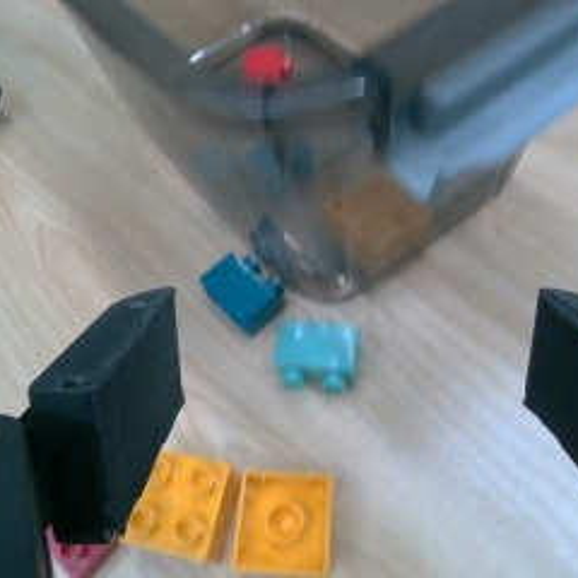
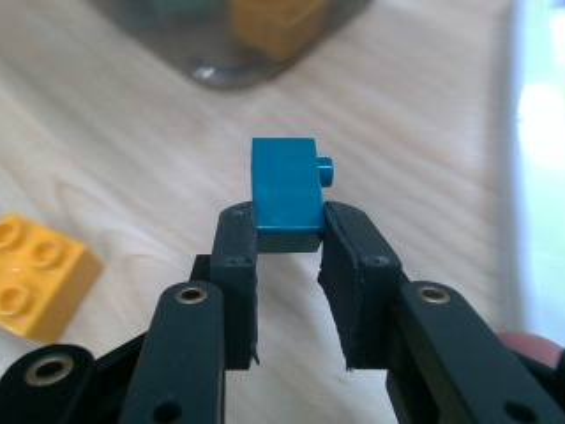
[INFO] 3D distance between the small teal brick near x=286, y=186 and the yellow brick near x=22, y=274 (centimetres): 9
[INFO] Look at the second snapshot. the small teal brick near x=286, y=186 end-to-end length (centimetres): 3
